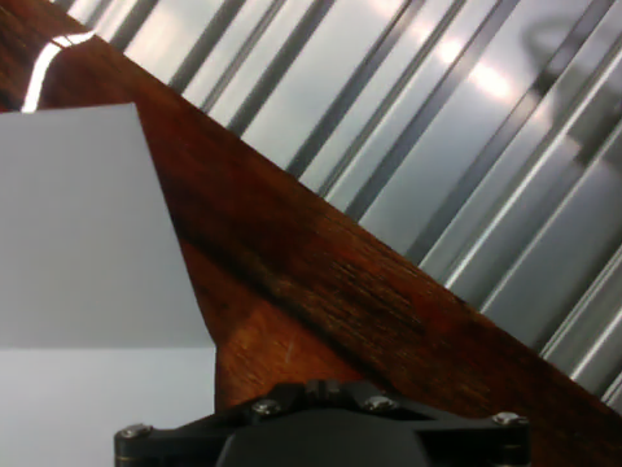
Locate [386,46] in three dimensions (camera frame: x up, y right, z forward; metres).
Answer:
(0.100, 0.040, 0.311)

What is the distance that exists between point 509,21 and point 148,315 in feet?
0.82

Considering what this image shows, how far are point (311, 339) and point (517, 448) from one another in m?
0.20

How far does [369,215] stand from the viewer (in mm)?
314

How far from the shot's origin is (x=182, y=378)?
0.31 metres

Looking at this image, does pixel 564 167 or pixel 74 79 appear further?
pixel 74 79

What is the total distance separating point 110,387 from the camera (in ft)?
1.03

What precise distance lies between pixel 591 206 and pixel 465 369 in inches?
4.22

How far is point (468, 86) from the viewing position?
0.31 metres

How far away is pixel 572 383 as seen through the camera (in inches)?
11.92

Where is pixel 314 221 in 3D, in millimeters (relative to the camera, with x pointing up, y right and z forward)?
(7, 2, 316)

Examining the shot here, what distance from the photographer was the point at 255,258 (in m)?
0.32

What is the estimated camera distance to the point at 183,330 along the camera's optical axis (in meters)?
0.32

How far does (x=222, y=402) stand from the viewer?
1.056 feet

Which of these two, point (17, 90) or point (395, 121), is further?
point (17, 90)

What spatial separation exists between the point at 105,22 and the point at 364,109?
0.495 ft

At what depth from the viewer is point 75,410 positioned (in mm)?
310

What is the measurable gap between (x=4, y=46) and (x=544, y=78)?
29.5 centimetres

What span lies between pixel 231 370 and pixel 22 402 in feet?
0.36

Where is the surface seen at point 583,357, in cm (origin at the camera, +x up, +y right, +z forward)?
(-6.5, 14.2, 30.3)

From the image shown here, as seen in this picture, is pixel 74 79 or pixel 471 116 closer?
pixel 471 116
